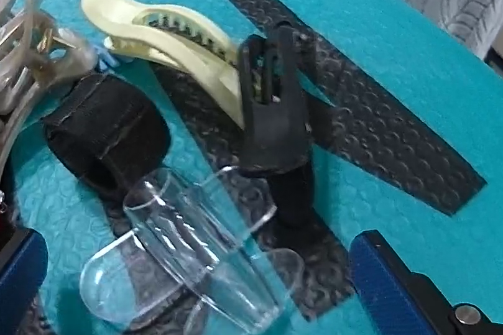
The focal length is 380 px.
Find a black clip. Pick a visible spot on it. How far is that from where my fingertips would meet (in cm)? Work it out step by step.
Where the fingertips would meet: at (200, 226), depth ≈ 12.9 cm
Black clip: at (276, 150), depth ≈ 10.9 cm
Ahead = object depth - fingertip depth = 10.9 - 12.9 = -2.0 cm
Right of the fingertips ≈ 2.2 cm
Down from the fingertips ≈ -2.8 cm
Straight-line distance = √(ahead² + right² + down²) = √((-2.0)² + 2.2² + (-2.8)²) = 4.1 cm
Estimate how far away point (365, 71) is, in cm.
16.4
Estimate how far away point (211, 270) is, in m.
0.103
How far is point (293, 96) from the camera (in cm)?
11.9
